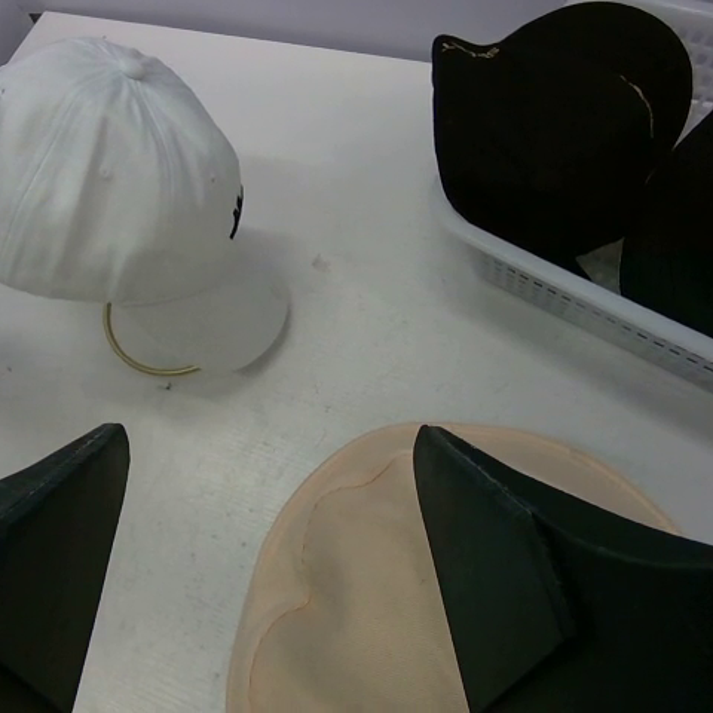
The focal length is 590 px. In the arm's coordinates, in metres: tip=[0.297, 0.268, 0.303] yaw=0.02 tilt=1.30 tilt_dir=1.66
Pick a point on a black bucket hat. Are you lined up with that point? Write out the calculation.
Black bucket hat: at (559, 118)
Going straight down, the gripper lands at: (355, 549)
Error right in the picture ~ 0.151 m
Error up in the picture ~ 0.236 m
Picture right, in the arm's axes = (cos(yaw), sin(yaw)) = (cos(0.02), sin(0.02)) = (1.000, 0.020)
Picture up, in the arm's axes = (-sin(yaw), cos(yaw)) = (-0.020, 1.000)
Move = error right * picture right + error up * picture up = 0.151 * (1.000, 0.020) + 0.236 * (-0.020, 1.000) = (0.146, 0.239) m
New position = tip + move = (0.297, 0.268) + (0.146, 0.239) = (0.443, 0.507) m
Distance to move = sqrt(0.146**2 + 0.239**2) = 0.280 m
Lined up (within 0.02 m)? 0.280 >= 0.02, so no
